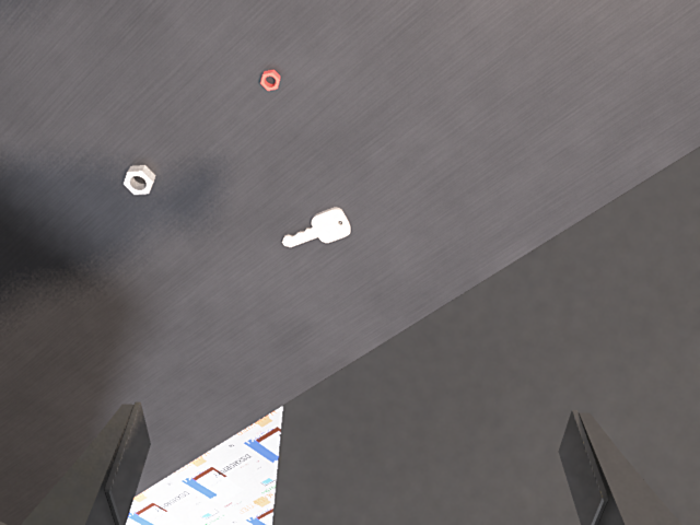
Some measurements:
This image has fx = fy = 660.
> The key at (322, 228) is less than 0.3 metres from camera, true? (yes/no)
No
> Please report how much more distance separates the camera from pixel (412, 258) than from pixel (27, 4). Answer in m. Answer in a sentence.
Relative to the camera, pixel (412, 258) is deeper than pixel (27, 4) by 0.102 metres.
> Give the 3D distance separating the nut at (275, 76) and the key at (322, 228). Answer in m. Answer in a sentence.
The segment joining the nut at (275, 76) and the key at (322, 228) has a length of 0.108 metres.
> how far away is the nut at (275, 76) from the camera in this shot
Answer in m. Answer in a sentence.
Along the camera's viewing axis, the nut at (275, 76) is 0.376 metres out.
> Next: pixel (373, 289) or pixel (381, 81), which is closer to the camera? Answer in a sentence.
The nearer to the camera, of pixel (373, 289) and pixel (381, 81), is pixel (381, 81).
